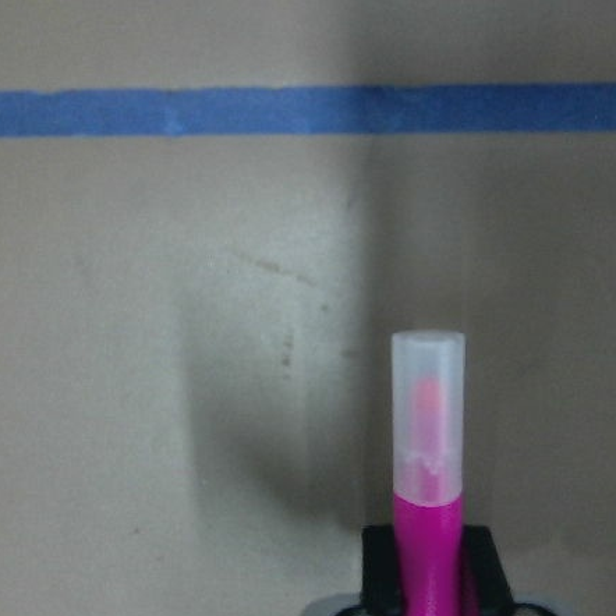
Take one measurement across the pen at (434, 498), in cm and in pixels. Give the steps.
Real span ≈ 1.4 cm
Edges: (395, 498), (460, 498)
Apparent span = 460 - 395 = 65 px
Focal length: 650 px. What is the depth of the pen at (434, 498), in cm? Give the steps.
Distance = focal length * real span / apparent span = 650 * 1.4 / 65 = 14.0 cm
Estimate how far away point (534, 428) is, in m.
0.15
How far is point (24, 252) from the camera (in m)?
0.15
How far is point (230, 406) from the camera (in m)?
0.16
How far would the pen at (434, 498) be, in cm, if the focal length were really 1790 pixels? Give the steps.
Distance = focal length * real span / apparent span = 1790 * 1.4 / 65 = 38.6 cm
